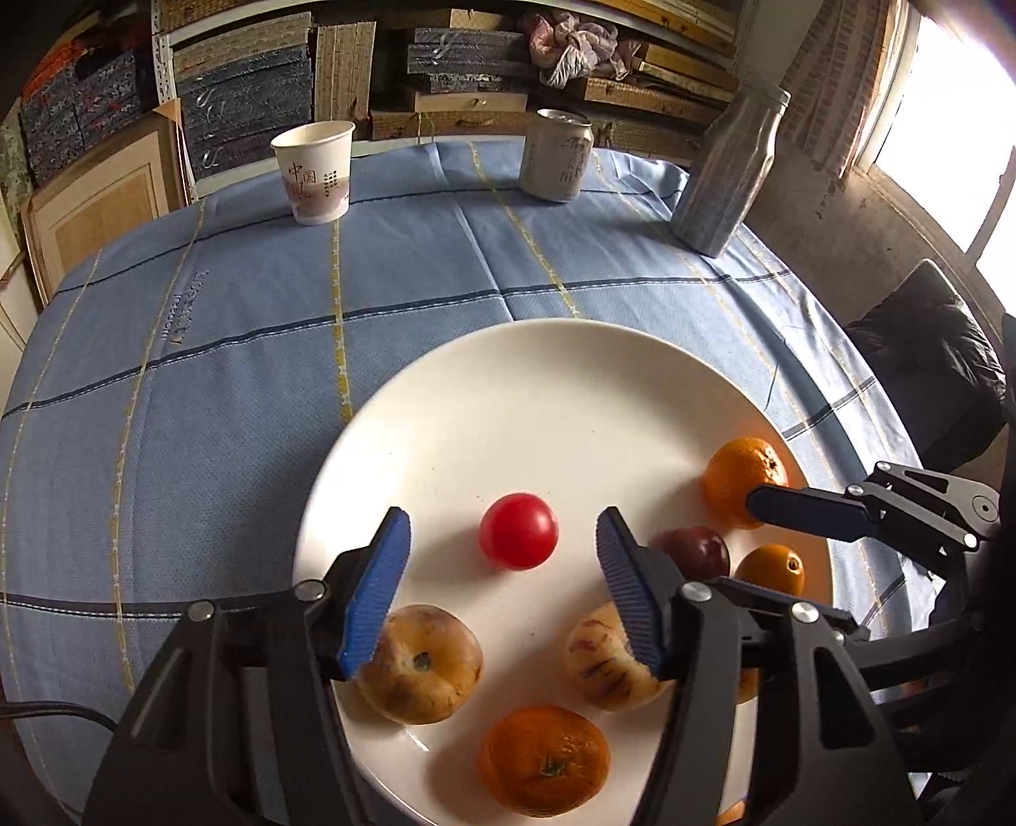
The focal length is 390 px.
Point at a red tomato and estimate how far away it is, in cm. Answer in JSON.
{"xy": [519, 530], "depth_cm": 13.9}
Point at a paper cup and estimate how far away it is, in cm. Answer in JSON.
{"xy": [314, 171], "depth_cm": 24.0}
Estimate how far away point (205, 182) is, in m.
0.732
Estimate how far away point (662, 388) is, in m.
0.208
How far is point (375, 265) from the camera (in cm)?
26.1
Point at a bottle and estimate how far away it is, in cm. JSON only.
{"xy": [731, 171], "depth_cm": 27.3}
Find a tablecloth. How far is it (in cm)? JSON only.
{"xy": [254, 331], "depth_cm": 21.5}
